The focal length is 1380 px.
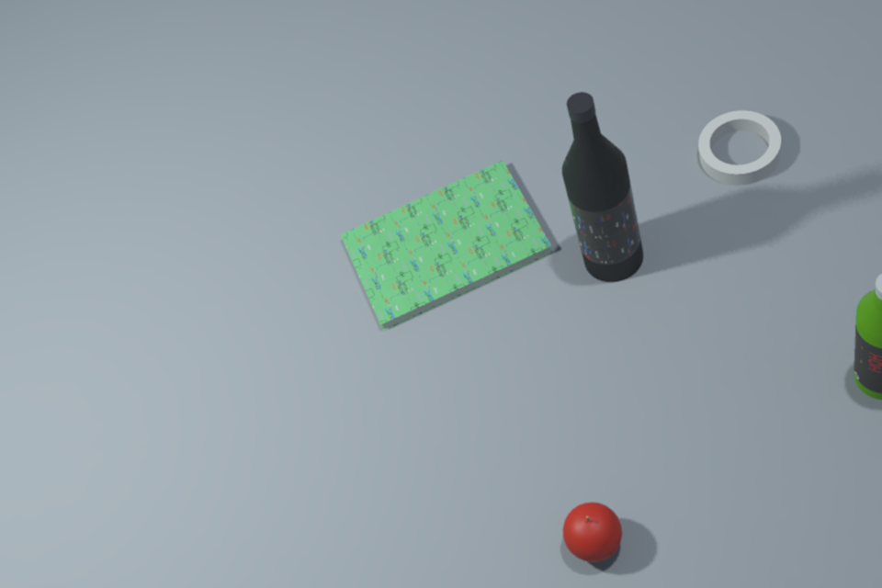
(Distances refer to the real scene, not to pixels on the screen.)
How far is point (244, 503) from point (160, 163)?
1.943 ft

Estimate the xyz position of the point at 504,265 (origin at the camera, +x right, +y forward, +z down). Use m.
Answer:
(0.082, 1.760, -0.036)

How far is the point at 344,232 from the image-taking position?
1849 mm

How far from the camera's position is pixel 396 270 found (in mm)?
1795

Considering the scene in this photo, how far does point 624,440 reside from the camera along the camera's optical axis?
1.60 m

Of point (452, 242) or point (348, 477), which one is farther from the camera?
point (452, 242)

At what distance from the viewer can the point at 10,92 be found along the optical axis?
85.78 inches

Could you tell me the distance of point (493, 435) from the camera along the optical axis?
1.65 metres

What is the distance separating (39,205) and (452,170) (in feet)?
2.05

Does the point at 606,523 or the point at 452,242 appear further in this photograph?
the point at 452,242

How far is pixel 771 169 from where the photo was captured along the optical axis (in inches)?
69.20

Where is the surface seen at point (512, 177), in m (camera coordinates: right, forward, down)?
(0.095, 1.836, -0.155)

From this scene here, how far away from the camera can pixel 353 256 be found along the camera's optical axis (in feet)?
5.98

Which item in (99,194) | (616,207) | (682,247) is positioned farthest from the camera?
(99,194)

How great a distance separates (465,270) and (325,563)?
0.42m

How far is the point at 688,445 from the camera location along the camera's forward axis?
1.58m

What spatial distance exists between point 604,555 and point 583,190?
0.41 m
